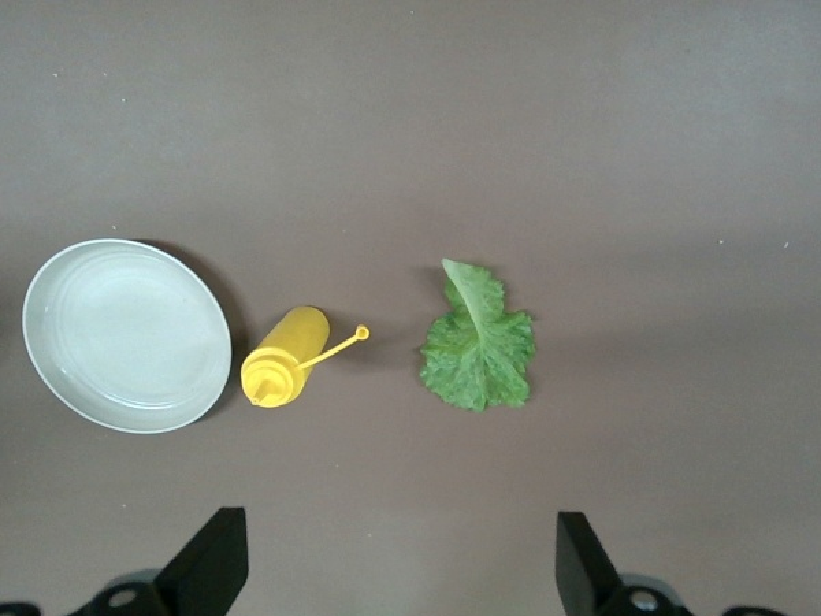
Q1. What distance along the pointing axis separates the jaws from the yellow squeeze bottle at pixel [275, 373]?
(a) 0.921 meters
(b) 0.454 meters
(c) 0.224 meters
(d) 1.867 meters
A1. c

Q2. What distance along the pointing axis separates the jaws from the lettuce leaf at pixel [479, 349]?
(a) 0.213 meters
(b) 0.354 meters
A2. b

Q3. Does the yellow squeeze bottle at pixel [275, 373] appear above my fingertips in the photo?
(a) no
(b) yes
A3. b

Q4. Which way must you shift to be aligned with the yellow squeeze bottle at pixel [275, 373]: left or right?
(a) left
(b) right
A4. a

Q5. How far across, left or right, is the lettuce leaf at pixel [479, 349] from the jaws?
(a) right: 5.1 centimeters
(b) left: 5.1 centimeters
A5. a

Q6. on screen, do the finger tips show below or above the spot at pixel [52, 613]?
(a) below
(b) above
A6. b

